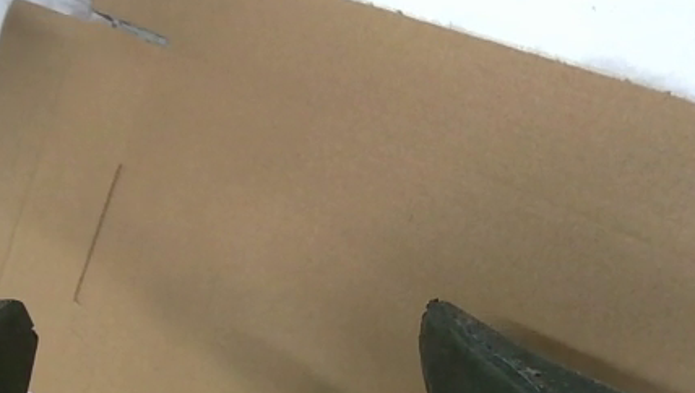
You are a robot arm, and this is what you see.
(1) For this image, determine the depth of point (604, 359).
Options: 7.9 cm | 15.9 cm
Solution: 15.9 cm
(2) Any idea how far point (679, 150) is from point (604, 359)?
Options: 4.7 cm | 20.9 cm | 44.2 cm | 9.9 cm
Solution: 4.7 cm
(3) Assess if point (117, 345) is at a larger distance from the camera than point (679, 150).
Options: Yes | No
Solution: Yes
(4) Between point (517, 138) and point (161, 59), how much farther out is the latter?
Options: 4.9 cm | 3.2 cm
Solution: 4.9 cm
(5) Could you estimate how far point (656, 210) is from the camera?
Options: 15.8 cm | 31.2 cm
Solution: 15.8 cm
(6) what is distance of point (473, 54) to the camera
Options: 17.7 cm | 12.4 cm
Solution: 17.7 cm
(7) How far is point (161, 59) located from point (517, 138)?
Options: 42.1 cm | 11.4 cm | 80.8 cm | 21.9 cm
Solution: 11.4 cm
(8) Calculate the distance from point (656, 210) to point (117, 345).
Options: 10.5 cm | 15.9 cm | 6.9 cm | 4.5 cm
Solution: 15.9 cm
